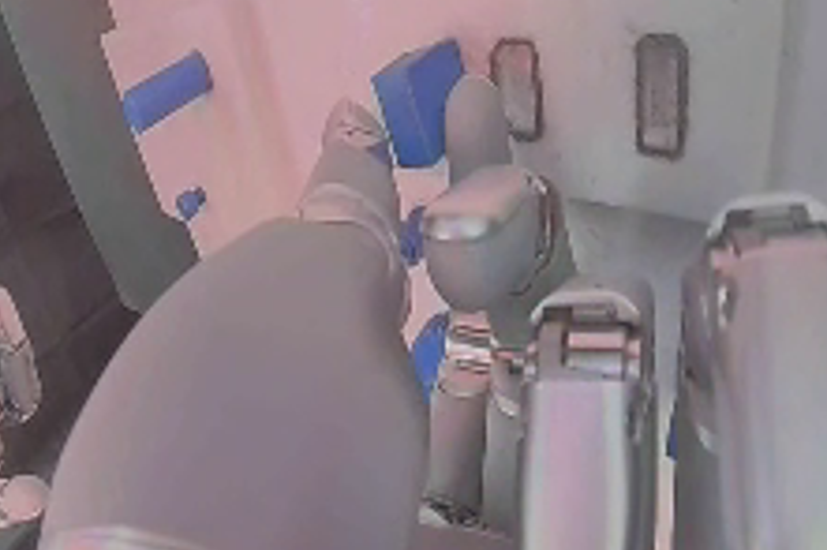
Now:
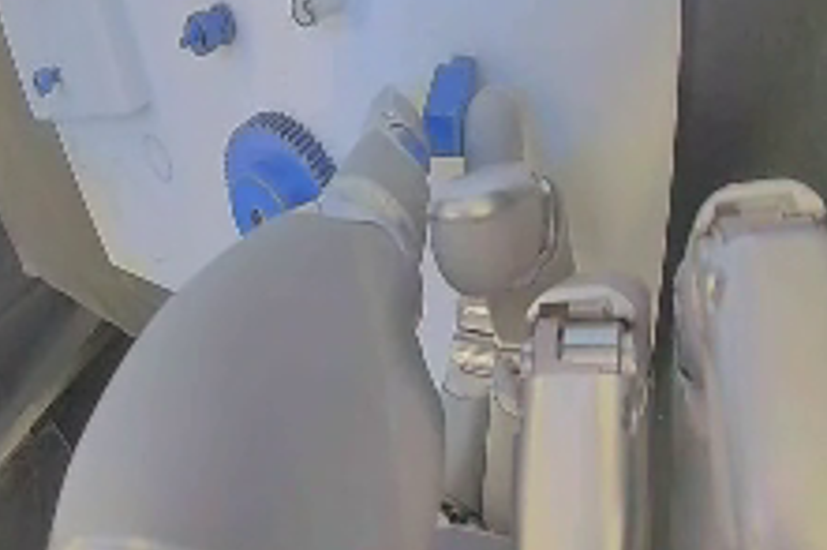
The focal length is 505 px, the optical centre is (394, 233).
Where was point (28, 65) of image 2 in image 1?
[160, 169]
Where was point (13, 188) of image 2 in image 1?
[119, 240]
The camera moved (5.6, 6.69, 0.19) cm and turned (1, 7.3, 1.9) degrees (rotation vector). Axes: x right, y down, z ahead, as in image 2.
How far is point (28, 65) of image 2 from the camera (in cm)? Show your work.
Match in image 1: (160, 169)
Lens distortion: too large to triangulate
Depth by eye ~ 27.5 cm
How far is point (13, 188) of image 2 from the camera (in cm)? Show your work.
Match in image 1: (119, 240)
Lens distortion: too large to triangulate
Depth by eye ~ 47.4 cm
